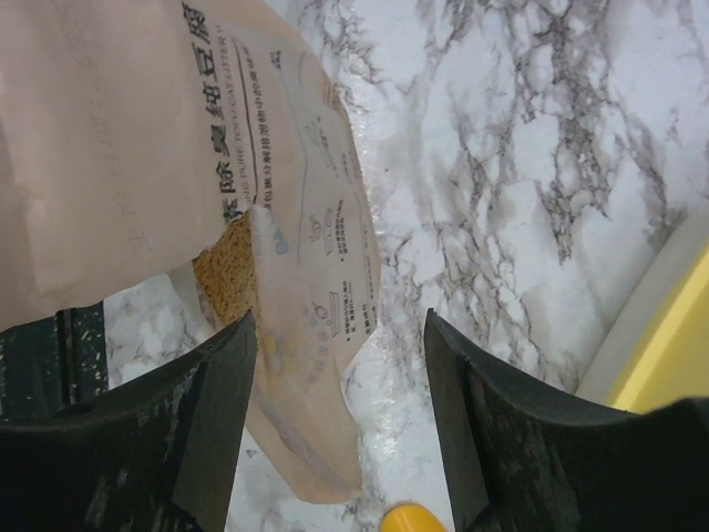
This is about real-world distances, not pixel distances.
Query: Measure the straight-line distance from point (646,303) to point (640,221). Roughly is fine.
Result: 85 millimeters
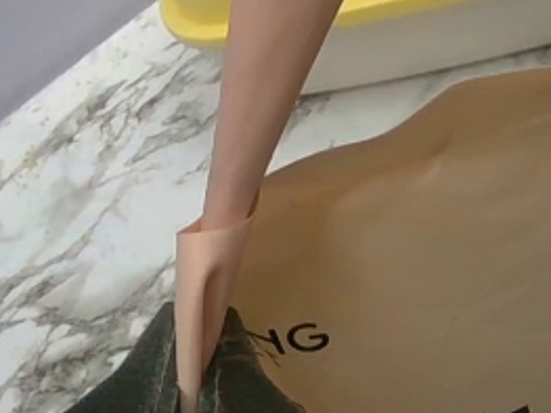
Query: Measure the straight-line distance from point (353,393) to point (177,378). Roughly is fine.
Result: 46 millimeters
